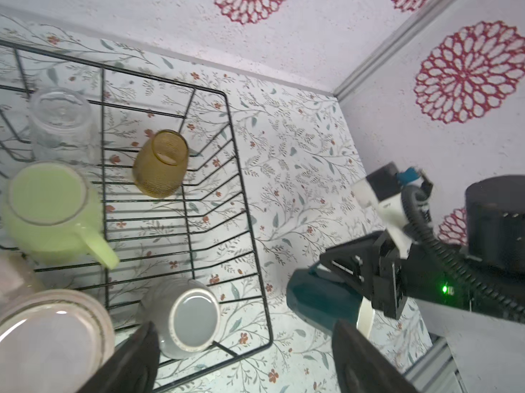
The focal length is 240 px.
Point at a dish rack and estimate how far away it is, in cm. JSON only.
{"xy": [187, 234], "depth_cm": 37.7}
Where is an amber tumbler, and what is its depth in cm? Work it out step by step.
Position in the image: (160, 163)
Endpoints: (150, 196), (172, 130)
Size in the image = √((172 − 150)² + (196 − 130)²) = 70 px
Real size ≈ 9.3 cm
Depth = focal length × real size / size in the image = 240 × 9.3 / 70 = 31.9 cm
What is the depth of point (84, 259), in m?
0.309
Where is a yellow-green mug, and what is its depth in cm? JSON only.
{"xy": [51, 200], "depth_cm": 20.3}
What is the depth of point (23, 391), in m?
0.151
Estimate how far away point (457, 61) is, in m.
0.586
